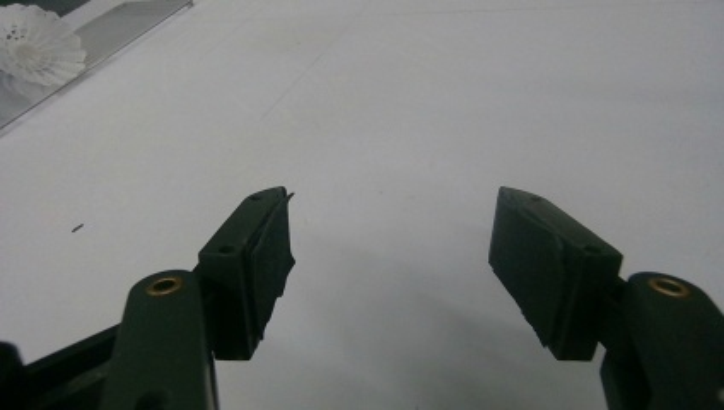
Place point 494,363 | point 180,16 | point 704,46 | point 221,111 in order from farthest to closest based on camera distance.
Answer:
point 180,16
point 221,111
point 704,46
point 494,363

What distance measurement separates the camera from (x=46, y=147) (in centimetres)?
26.9

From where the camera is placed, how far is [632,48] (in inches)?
7.55

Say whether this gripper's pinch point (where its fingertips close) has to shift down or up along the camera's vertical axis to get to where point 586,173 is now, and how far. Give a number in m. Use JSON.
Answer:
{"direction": "up", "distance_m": 0.021}

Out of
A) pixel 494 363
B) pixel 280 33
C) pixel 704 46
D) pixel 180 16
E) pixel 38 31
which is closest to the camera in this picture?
pixel 494 363

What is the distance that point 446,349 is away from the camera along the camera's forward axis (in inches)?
4.46

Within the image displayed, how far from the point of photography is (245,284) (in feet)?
0.234

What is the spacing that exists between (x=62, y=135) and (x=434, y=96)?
0.274 m

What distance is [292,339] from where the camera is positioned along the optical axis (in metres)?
0.127

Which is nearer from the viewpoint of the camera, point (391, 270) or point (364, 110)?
point (391, 270)

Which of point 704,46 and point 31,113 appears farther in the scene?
point 31,113

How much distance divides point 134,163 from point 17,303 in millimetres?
93

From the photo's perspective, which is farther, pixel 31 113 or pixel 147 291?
pixel 31 113

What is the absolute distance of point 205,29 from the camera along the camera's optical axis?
356 mm

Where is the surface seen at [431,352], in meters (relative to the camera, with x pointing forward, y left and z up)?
(0.114, -0.022, -0.045)

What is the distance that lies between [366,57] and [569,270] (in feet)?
0.696

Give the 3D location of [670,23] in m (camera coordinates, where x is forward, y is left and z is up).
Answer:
(0.199, -0.168, 0.099)

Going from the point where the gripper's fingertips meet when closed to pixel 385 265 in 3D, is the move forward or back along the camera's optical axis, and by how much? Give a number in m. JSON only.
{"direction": "forward", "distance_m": 0.026}

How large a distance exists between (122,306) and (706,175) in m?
0.232

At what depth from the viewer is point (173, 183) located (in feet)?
0.665

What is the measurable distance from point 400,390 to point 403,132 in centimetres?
12.1

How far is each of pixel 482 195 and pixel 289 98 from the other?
14.2 cm

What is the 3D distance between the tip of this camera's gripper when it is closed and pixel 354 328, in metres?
0.037

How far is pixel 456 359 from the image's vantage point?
0.111 meters

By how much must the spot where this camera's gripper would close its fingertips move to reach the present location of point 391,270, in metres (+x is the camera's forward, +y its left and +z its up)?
(0.024, -0.002, -0.016)

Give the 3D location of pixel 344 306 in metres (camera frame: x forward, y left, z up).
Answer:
(0.131, 0.006, -0.035)

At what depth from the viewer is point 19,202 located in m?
0.227
